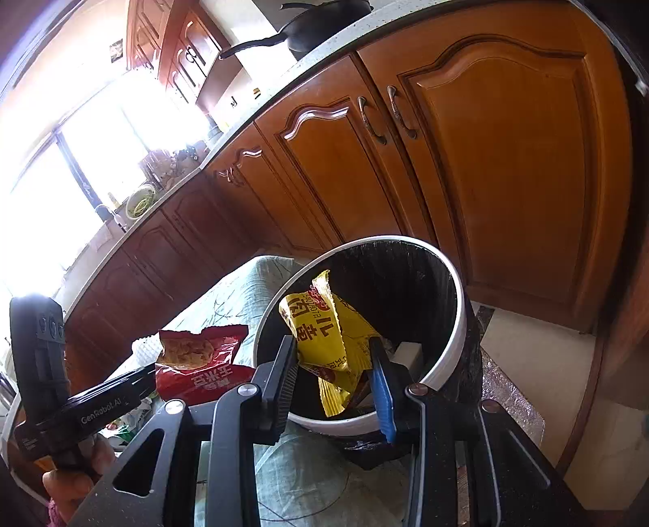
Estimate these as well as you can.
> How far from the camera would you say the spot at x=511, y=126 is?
Approximately 9.8 inches
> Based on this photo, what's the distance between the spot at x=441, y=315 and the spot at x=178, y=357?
Approximately 9.5 inches
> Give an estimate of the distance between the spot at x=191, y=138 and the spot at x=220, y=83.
Approximately 19.4 inches
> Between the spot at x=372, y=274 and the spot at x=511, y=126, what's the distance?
Approximately 12.6 inches
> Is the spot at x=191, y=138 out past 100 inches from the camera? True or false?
False
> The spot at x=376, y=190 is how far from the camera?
Approximately 22.5 inches
